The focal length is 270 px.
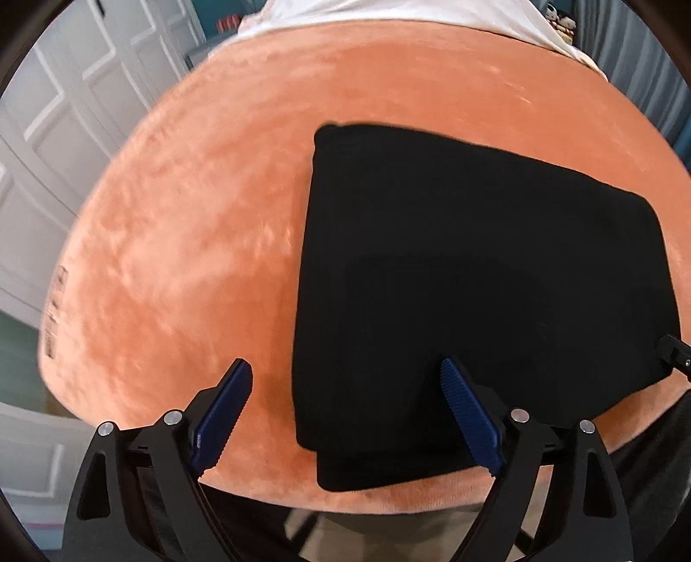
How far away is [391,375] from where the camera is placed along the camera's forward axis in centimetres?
11.2

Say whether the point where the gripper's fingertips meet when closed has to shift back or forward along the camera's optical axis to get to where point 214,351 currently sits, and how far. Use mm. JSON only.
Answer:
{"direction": "forward", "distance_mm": 25}

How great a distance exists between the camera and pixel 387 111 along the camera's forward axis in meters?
0.250

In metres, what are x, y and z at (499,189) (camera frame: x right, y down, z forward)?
(0.097, -0.063, 0.141)

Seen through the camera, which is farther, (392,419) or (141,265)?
(141,265)

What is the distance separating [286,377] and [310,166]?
17.3 centimetres

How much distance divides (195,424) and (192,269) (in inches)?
5.89

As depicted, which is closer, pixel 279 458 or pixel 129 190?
pixel 279 458

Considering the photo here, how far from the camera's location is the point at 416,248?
0.132 meters

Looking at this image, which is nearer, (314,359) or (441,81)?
(314,359)

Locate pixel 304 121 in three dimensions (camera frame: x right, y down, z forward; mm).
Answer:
(-46, -188, 256)

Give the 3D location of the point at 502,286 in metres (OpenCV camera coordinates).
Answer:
(0.080, -0.002, 0.121)

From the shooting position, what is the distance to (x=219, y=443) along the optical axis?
7.4 cm

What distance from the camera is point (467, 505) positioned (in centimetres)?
11.1

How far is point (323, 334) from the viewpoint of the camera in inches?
4.78

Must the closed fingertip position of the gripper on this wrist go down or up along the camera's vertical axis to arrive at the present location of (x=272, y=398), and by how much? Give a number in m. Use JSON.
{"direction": "down", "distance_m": 0.028}

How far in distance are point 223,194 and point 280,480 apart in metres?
0.232

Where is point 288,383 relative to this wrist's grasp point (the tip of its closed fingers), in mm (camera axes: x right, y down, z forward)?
(-32, 19, 15)

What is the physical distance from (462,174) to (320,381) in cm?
14.5

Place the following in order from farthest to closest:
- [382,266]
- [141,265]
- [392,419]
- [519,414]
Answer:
1. [141,265]
2. [382,266]
3. [392,419]
4. [519,414]

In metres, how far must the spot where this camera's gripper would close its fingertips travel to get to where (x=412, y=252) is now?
0.063

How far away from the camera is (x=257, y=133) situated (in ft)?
0.845

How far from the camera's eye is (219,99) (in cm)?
33.5

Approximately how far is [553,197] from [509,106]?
234 mm

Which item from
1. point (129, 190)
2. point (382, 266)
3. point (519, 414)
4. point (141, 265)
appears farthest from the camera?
point (129, 190)

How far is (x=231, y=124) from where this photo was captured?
0.918ft

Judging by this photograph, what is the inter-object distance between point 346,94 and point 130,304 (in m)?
0.338
